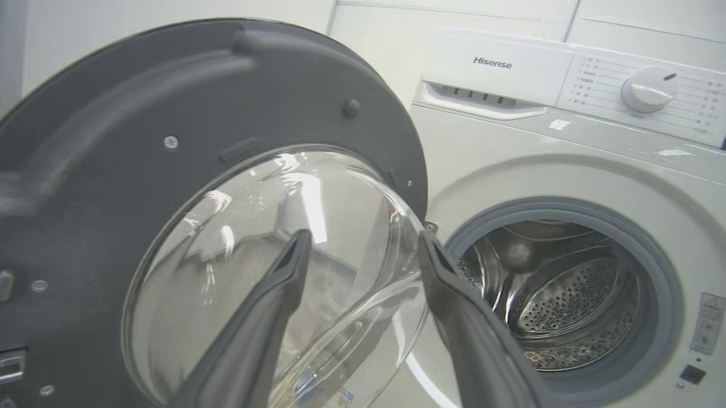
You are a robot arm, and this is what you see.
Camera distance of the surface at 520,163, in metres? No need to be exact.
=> approximately 0.38 metres
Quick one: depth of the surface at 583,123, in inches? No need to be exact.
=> approximately 14 inches
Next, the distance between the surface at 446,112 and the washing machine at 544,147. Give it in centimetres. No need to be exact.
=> approximately 14 centimetres
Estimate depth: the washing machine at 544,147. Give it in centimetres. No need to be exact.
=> approximately 36 centimetres
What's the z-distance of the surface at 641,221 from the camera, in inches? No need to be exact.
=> approximately 13 inches
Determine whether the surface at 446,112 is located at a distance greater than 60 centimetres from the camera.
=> no
